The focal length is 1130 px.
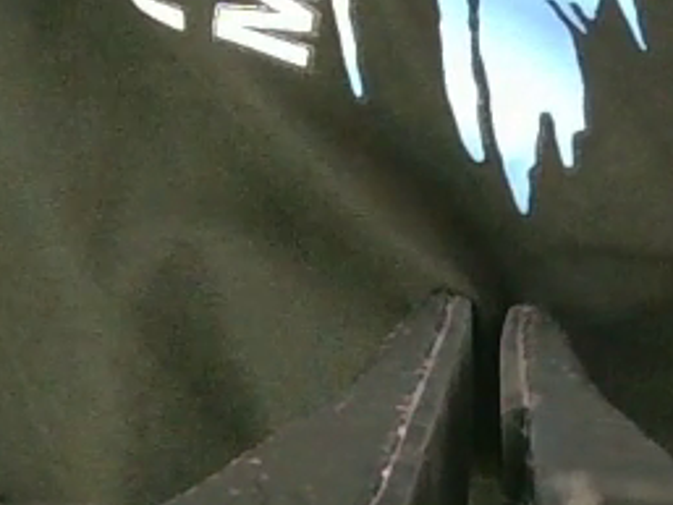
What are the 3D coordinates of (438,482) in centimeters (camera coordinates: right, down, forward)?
(1.0, 2.2, 10.9)

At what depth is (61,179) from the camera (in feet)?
0.56

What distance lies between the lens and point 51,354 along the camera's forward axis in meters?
0.17

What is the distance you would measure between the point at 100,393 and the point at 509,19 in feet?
0.25

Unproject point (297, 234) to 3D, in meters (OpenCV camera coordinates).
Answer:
(-0.005, -0.003, 0.161)

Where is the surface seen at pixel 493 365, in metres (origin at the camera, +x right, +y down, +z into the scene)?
(0.021, 0.015, 0.149)

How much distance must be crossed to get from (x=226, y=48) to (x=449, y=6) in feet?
0.10

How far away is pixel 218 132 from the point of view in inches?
6.54

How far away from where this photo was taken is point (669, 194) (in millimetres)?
144

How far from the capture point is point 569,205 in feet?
0.48

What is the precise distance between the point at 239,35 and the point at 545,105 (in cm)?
4.5

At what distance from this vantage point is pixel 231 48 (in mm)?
163

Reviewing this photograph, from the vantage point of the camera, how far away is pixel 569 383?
106 millimetres

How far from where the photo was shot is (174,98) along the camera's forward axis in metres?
0.17

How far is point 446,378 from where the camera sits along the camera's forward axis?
117 mm

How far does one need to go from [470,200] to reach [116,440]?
0.194ft

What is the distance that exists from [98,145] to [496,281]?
6.1 cm
